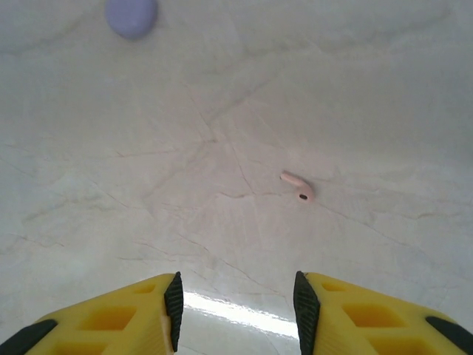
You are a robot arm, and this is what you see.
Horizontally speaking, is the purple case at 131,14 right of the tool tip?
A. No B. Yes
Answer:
A. No
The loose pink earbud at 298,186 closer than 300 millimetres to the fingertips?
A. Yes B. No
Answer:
A. Yes
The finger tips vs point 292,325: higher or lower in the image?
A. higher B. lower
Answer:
A. higher
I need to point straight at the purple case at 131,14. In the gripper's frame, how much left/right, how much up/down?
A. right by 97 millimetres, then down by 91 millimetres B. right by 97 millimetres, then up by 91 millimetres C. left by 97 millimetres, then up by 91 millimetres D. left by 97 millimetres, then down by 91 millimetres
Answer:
C. left by 97 millimetres, then up by 91 millimetres
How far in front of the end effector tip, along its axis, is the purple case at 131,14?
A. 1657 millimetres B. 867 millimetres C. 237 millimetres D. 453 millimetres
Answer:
C. 237 millimetres
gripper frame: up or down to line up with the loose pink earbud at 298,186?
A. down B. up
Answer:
A. down
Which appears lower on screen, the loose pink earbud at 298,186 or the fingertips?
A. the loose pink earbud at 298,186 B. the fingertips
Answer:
B. the fingertips
